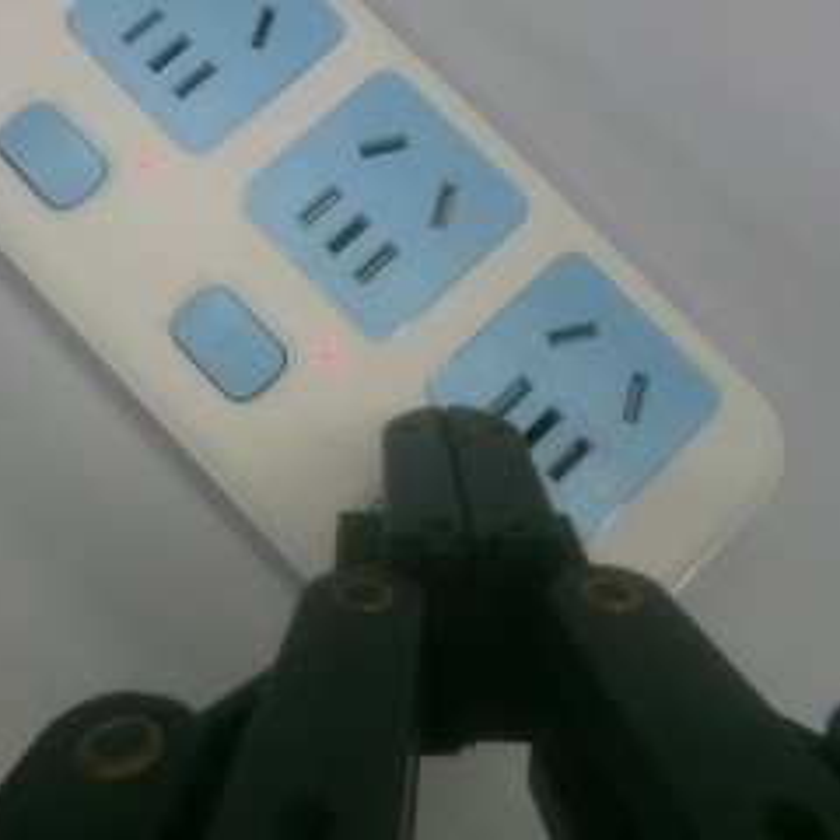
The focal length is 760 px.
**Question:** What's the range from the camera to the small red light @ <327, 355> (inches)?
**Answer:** The depth is 4.6 in.

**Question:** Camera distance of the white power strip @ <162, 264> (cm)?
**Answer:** About 11.9 cm from the camera.

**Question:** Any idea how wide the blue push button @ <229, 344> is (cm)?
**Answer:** Somewhere near 1.1 cm.

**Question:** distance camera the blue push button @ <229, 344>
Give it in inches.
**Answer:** Roughly 4.6 in from the viewpoint.

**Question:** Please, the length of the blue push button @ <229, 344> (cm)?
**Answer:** It's about 1.8 cm long.

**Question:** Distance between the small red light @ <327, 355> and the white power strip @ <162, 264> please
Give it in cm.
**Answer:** Roughly 3.0 cm in a straight line.

